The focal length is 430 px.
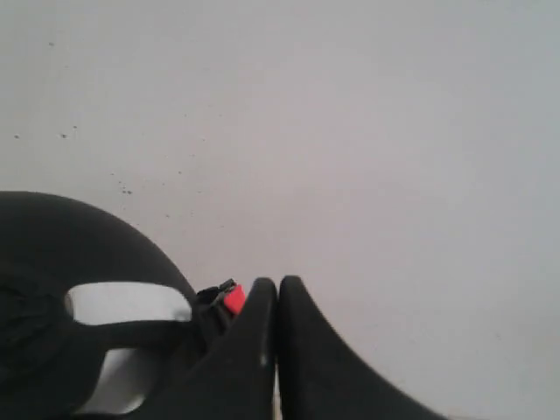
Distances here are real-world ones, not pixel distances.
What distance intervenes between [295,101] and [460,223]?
0.252 m

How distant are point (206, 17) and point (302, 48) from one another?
0.430 feet

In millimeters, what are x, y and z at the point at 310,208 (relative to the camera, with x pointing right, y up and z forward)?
(42, -21, 577)

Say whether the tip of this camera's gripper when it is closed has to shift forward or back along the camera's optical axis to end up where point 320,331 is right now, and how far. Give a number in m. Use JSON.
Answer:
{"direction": "back", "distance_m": 0.033}

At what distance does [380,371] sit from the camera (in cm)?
60.5

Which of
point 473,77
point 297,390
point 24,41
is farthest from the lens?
point 24,41

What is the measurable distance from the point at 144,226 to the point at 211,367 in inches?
24.21

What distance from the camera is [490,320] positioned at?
0.543 metres

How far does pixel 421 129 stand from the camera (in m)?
0.511

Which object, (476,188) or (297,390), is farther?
(476,188)

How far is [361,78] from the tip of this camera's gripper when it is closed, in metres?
0.443

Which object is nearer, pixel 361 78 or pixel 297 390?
pixel 297 390

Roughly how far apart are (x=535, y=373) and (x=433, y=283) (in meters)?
0.166

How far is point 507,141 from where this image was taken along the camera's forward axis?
1.593 feet

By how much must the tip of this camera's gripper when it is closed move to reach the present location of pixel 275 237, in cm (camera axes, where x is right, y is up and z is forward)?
(-0.5, -3.1, 48.4)

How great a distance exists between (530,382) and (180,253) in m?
0.499

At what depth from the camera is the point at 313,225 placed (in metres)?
0.581

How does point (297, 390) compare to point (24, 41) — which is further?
point (24, 41)

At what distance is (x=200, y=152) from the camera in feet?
1.978

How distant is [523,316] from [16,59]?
78.2cm

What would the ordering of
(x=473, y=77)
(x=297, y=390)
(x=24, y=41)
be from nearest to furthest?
(x=297, y=390) < (x=473, y=77) < (x=24, y=41)

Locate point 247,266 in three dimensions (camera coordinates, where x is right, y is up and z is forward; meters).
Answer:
(-0.046, -0.107, 0.627)

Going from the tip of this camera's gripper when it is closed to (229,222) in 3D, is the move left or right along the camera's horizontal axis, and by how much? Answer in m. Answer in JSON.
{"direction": "left", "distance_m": 0.070}

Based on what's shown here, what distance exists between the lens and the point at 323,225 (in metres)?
0.578

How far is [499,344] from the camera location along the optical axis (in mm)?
548

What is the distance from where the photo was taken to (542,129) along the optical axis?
0.472m

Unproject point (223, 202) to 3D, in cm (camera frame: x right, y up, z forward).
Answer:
(-7.8, -1.4, 61.2)
